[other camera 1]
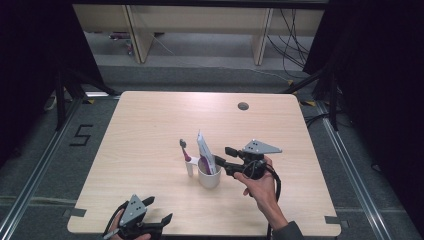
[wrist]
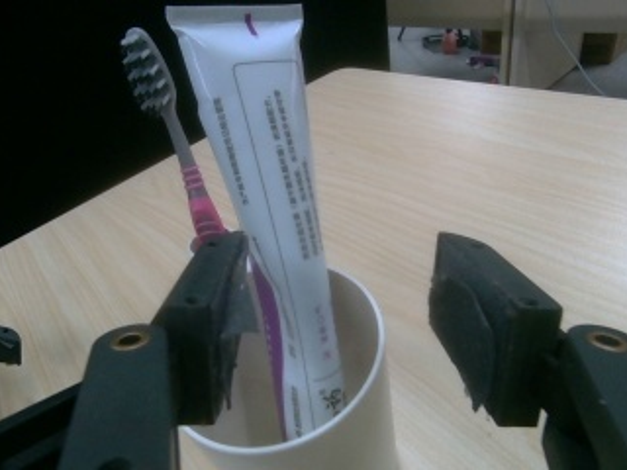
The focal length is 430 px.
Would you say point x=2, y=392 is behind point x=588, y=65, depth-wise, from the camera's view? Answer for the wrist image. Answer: Nope
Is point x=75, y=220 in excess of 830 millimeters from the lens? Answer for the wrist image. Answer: Nope
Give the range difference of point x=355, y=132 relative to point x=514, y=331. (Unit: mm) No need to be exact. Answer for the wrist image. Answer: 385
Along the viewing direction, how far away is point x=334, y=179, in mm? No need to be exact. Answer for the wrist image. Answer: 395
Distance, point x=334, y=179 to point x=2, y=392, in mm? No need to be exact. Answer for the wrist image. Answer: 300
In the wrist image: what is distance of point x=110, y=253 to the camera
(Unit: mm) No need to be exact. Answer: 372
